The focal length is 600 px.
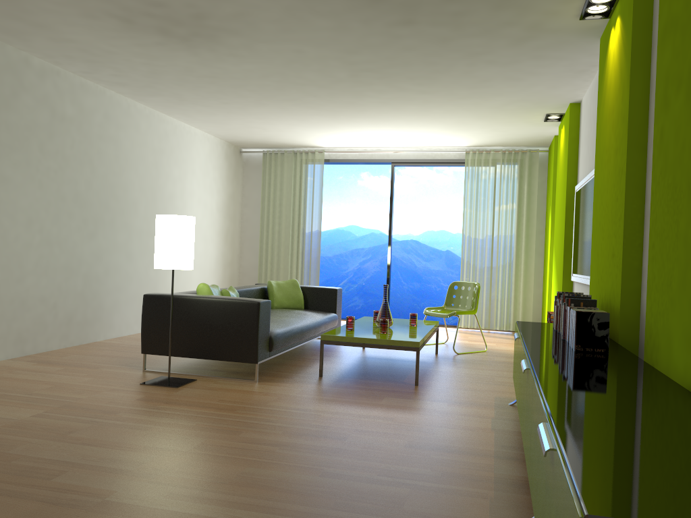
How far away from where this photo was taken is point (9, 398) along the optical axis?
3827 mm

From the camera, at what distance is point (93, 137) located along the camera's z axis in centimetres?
605

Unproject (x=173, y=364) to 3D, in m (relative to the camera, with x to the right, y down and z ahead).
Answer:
(-1.49, 0.91, 5.16)

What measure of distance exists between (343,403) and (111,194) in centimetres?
378

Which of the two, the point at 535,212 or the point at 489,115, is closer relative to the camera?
the point at 489,115

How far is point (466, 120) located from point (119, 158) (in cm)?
393

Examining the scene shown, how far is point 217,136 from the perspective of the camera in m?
8.60

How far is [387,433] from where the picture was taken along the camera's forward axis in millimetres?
3396

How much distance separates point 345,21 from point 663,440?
3.54m

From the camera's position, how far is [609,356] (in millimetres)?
2777

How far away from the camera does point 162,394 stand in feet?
13.4

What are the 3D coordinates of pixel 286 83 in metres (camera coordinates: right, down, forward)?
(-0.57, -1.69, 5.79)

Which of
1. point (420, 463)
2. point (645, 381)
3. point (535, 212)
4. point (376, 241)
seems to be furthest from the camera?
point (376, 241)

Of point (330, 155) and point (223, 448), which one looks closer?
point (223, 448)

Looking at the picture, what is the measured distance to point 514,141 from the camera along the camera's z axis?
26.5 ft

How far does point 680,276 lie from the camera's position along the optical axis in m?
2.22

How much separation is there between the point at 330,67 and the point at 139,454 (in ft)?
11.8

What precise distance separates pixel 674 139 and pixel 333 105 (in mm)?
4579

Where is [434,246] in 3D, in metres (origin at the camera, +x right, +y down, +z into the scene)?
(2.23, -0.31, 15.03)

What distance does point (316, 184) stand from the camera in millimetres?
9169

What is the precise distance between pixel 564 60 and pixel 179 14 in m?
2.99

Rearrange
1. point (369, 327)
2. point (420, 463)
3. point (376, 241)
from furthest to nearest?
point (376, 241) → point (369, 327) → point (420, 463)
